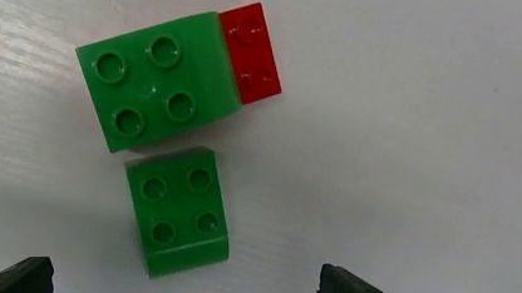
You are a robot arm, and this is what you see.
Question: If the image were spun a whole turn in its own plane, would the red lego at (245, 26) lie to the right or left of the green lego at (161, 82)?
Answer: Right

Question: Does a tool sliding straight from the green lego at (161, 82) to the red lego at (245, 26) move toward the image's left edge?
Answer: No

